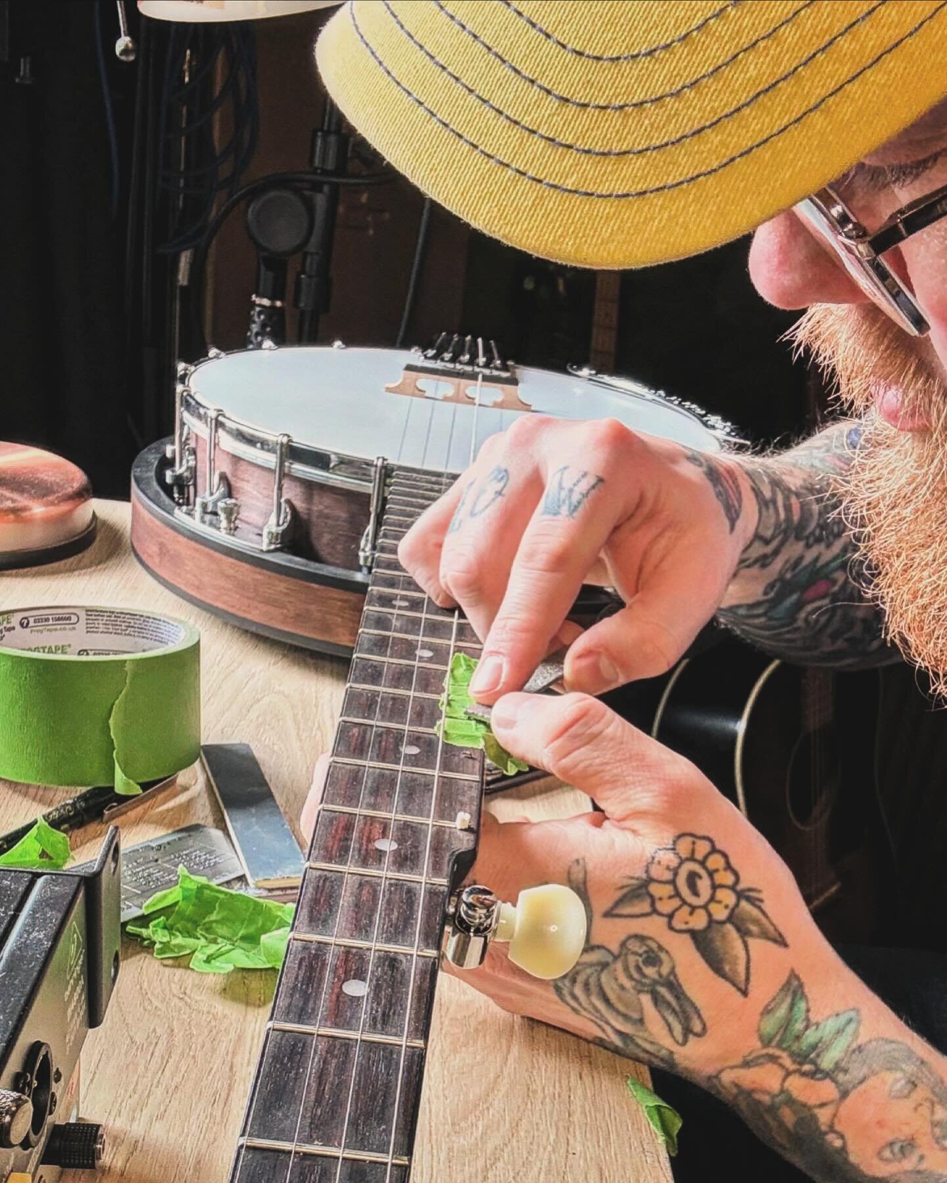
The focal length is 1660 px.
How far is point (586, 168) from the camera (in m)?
0.564
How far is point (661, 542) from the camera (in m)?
0.766
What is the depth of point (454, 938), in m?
0.607
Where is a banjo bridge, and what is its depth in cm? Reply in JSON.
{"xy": [461, 375], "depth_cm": 98.8}
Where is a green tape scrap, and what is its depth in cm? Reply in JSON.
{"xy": [213, 927], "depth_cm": 67.1}
